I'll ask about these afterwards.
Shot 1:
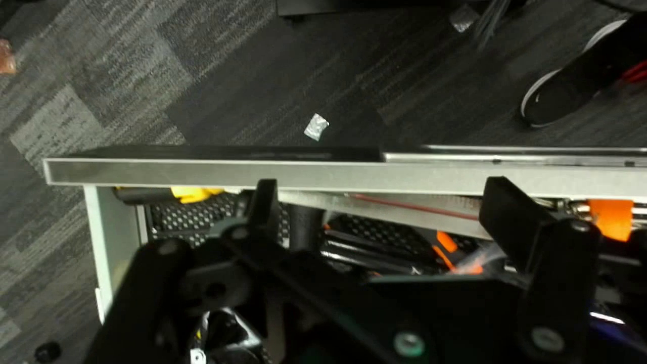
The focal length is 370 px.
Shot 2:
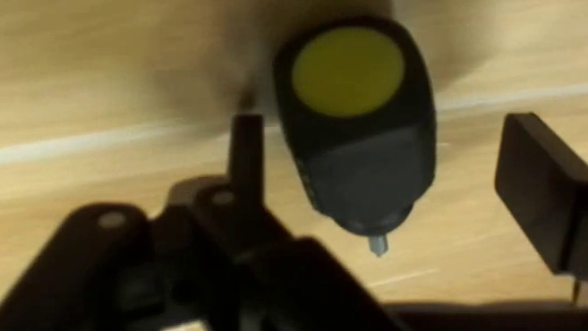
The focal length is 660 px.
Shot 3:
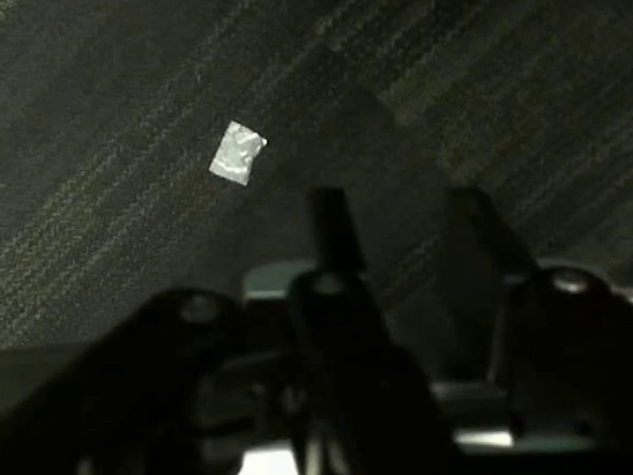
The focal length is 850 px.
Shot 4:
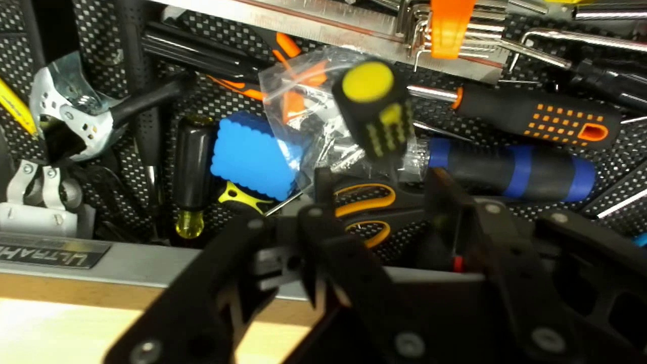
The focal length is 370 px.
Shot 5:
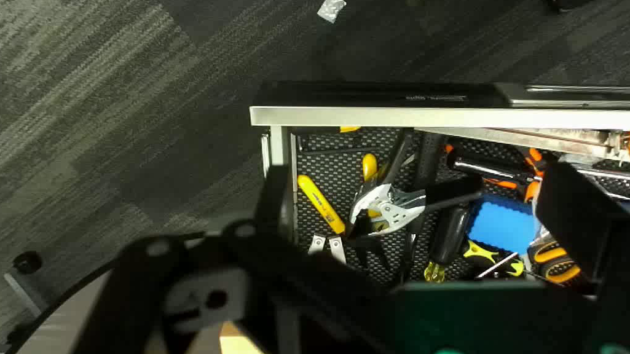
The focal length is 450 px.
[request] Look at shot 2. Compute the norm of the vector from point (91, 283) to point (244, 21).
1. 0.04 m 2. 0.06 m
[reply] 2.
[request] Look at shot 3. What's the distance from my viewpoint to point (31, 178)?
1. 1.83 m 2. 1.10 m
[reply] 2.
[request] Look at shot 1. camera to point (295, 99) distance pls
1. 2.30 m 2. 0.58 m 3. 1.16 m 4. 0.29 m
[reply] 3.
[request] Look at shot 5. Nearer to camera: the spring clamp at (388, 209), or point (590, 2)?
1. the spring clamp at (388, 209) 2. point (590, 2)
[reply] 1.
